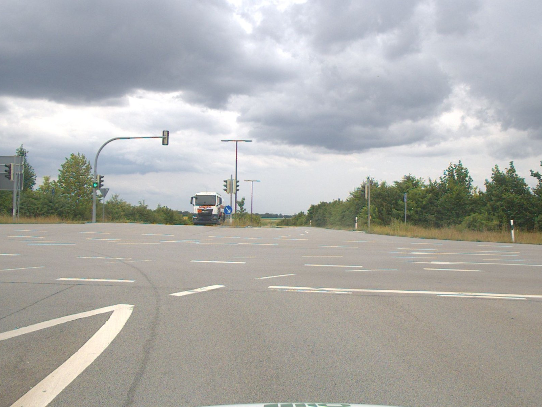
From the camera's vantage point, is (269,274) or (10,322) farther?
(269,274)

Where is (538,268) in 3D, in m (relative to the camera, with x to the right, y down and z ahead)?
(7.04, 1.62, 14.34)

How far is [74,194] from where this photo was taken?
4544 cm

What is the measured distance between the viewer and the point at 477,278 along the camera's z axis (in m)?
11.8

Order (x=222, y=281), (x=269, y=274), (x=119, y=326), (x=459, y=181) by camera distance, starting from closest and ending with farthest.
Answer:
1. (x=119, y=326)
2. (x=222, y=281)
3. (x=269, y=274)
4. (x=459, y=181)

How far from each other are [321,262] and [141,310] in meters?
7.50

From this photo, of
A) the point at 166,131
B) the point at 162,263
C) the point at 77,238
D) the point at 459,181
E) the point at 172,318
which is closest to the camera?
the point at 172,318

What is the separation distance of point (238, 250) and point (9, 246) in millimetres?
7115

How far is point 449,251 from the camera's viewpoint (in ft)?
63.7

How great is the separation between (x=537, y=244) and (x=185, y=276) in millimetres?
19269

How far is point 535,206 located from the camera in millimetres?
38608

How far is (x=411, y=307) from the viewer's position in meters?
8.45

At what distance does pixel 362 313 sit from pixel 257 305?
156cm

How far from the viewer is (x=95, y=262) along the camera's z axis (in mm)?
13432

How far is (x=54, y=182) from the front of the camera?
4558 centimetres

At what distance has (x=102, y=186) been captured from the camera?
3995 centimetres

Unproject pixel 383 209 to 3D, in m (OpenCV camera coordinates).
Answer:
(9.02, 0.46, 43.56)

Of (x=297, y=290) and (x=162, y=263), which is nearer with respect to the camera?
(x=297, y=290)

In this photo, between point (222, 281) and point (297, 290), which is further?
point (222, 281)

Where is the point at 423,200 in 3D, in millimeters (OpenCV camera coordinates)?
(12135, -216, 43339)

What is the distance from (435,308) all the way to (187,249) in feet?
34.8

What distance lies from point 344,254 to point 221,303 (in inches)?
368

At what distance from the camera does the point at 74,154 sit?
45.9 metres
